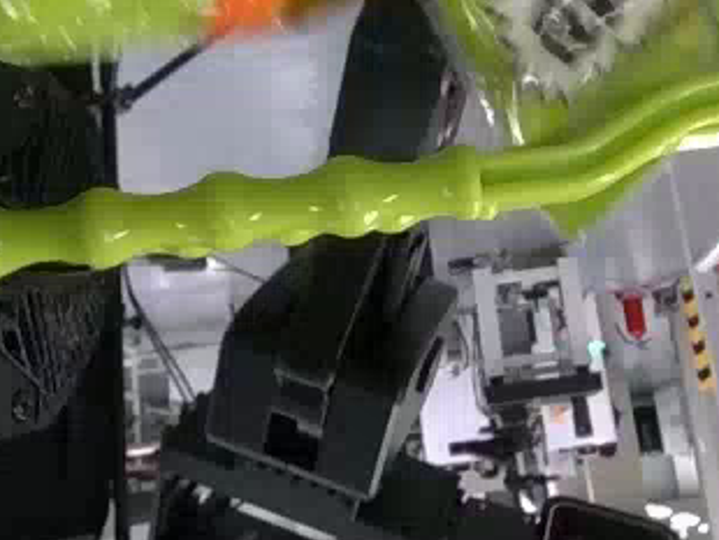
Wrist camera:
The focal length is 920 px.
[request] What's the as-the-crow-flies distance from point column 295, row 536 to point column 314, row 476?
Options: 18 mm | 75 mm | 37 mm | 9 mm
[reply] 75 mm
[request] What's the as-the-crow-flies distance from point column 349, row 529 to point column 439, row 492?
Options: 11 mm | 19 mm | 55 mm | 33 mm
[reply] 33 mm
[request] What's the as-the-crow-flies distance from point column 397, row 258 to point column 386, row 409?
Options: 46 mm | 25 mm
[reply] 46 mm
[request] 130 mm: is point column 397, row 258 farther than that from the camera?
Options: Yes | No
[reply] Yes
